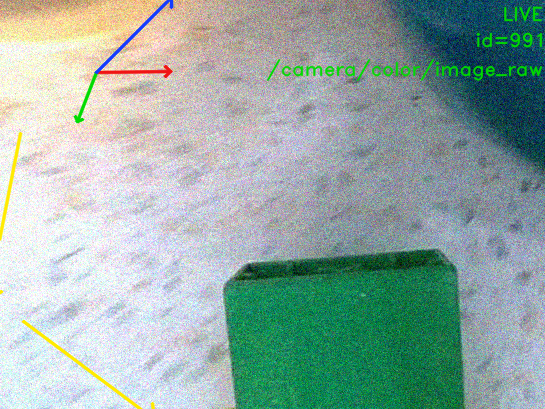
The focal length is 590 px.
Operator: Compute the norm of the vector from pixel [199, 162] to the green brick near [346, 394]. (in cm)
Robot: 5.5 cm.
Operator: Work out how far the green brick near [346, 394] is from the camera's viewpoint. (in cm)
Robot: 7.9 cm.
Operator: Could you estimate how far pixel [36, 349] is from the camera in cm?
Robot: 11.9 cm.
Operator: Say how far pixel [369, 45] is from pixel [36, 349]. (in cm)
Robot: 8.7 cm.
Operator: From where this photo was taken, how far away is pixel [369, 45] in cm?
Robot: 11.0 cm.
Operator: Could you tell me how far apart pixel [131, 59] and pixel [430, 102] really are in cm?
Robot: 5.7 cm.
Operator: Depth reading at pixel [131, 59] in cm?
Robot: 11.6 cm.
